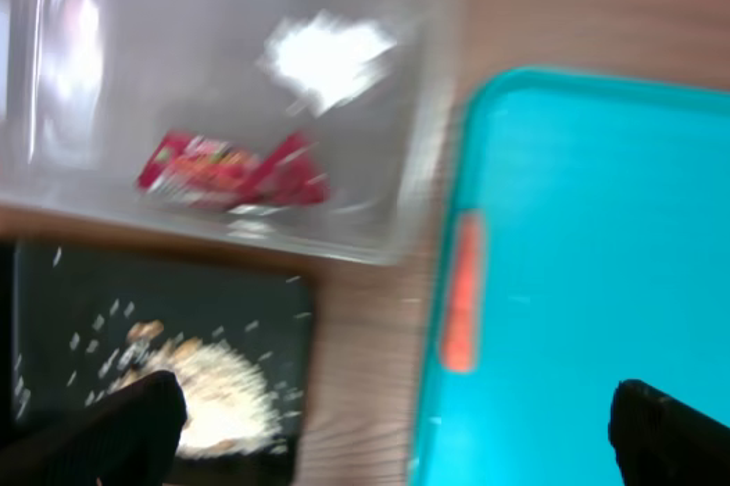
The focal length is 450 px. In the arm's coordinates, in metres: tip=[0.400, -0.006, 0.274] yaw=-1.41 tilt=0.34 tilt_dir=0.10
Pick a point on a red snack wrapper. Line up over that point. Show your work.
Red snack wrapper: at (204, 172)
Where the gripper would land: (391, 239)
Gap right in the image ≈ -0.140 m
Gap up in the image ≈ 0.051 m
Image right, in the arm's axes = (cos(yaw), sin(yaw)) = (cos(-1.41), sin(-1.41)) = (0.160, -0.987)
Image up, in the arm's axes = (-sin(yaw), cos(yaw)) = (0.987, 0.160)
Move = gap right × image right + gap up × image up = -0.140 × (0.160, -0.987) + 0.051 × (0.987, 0.160) = (0.028, 0.146) m
Target = tip + move = (0.400, -0.006) + (0.028, 0.146) = (0.428, 0.140) m
Length of the move = √(0.028² + 0.146²) = 0.149 m
Lined up before moving (within 0.02 m)? 0.149 ≥ 0.02, so no
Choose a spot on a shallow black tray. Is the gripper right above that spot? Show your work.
Shallow black tray: at (38, 289)
Where the gripper would land: (391, 239)
Gap right in the image ≈ -0.292 m
Gap up in the image ≈ -0.045 m
Image right, in the arm's axes = (cos(yaw), sin(yaw)) = (cos(-1.41), sin(-1.41)) = (0.160, -0.987)
Image up, in the arm's axes = (-sin(yaw), cos(yaw)) = (0.987, 0.160)
Move = gap right × image right + gap up × image up = -0.292 × (0.160, -0.987) + (-0.045) × (0.987, 0.160) = (-0.091, 0.281) m
Target = tip + move = (0.400, -0.006) + (-0.091, 0.281) = (0.309, 0.275) m
Length of the move = √((-0.091)² + 0.281²) = 0.295 m
Lined up (within 0.02 m)? 0.295 ≥ 0.02, so no
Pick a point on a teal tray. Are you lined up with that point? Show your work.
Teal tray: at (651, 193)
Where the gripper would land: (391, 239)
Gap right in the image ≈ 0.207 m
Gap up in the image ≈ 0.038 m
Image right, in the arm's axes = (cos(yaw), sin(yaw)) = (cos(-1.41), sin(-1.41)) = (0.160, -0.987)
Image up, in the arm's axes = (-sin(yaw), cos(yaw)) = (0.987, 0.160)
Move = gap right × image right + gap up × image up = 0.207 × (0.160, -0.987) + 0.038 × (0.987, 0.160) = (0.071, -0.198) m
Target = tip + move = (0.400, -0.006) + (0.071, -0.198) = (0.471, -0.204) m
Length of the move = √(0.071² + (-0.198)²) = 0.210 m
Lined up (within 0.02 m)? 0.210 ≥ 0.02, so no
